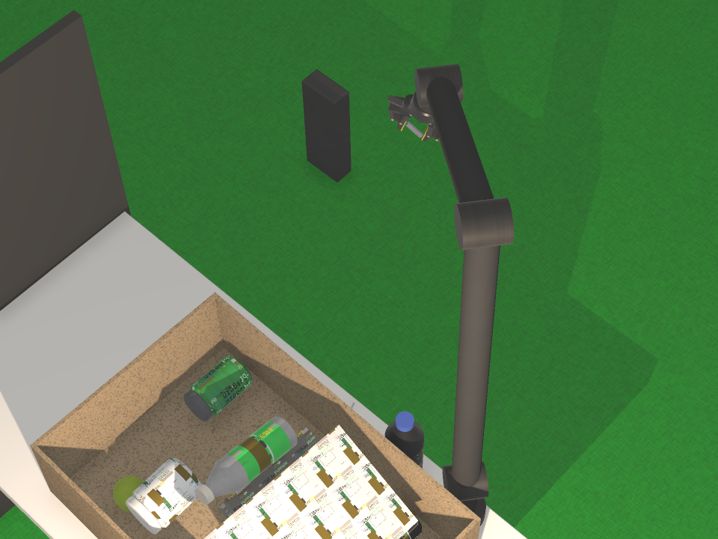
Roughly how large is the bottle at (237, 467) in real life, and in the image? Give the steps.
Real size ≈ 19.0 cm
Endpoints: (199, 499), (290, 426)
Apparent size = √((290 - 199)² + (499 - 426)²) = 117 px
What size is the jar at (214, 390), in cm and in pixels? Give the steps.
Real size ≈ 12.0 cm
Endpoints: (191, 411), (244, 365)
Apparent size = √((244 - 191)² + (411 - 365)²) = 70 px
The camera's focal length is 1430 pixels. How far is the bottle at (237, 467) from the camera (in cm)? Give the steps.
Distance from the camera = focal length · real size / apparent size = 1430 · 19.0 / 117 = 232.2 cm
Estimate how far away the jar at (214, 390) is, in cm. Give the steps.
Distance from the camera = focal length · real size / apparent size = 1430 · 12.0 / 70 = 245.1 cm
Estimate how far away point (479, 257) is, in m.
1.796
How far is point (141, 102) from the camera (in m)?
3.706
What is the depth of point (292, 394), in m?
2.447
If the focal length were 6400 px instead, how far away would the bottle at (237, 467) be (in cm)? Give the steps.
Distance from the camera = focal length · real size / apparent size = 6400 · 19.0 / 117 = 1039.3 cm
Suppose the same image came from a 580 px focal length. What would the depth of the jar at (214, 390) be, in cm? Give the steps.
Distance from the camera = focal length · real size / apparent size = 580 · 12.0 / 70 = 99.4 cm
